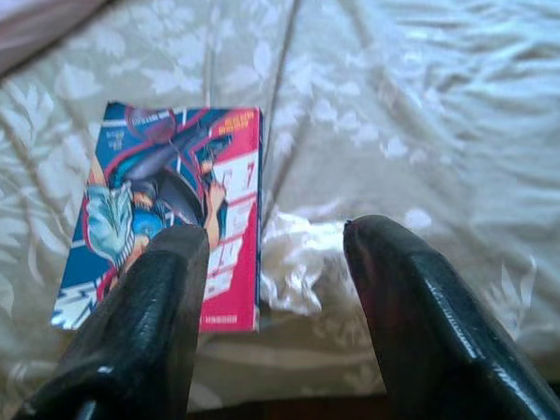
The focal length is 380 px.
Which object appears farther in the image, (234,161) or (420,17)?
(420,17)

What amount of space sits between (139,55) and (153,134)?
11.9 centimetres

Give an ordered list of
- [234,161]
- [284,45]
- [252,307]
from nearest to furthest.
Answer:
[252,307] → [234,161] → [284,45]

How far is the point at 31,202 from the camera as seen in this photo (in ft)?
1.073

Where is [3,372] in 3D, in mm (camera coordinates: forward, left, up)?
(292, 216, -127)

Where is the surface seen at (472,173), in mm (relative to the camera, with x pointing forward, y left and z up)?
(341, -173, 32)

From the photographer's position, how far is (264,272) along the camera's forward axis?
0.959 feet

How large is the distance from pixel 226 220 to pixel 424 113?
8.80 inches

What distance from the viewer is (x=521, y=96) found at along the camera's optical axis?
1.265 ft

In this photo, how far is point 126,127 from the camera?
34.9 cm

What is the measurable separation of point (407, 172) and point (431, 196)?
30 mm

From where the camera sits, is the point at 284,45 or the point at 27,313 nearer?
the point at 27,313

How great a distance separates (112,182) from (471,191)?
0.312 meters

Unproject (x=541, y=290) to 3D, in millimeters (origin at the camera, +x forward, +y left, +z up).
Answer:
(299, -206, -63)

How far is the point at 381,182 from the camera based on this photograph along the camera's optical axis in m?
0.337

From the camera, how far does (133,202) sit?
0.315 metres

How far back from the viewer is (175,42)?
417mm

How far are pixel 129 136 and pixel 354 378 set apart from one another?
288mm

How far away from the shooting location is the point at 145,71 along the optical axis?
0.396 m

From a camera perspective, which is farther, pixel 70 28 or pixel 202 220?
pixel 70 28

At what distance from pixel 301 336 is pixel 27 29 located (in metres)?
0.408

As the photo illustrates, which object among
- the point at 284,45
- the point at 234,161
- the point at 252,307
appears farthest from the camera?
the point at 284,45

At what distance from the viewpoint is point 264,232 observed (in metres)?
0.309
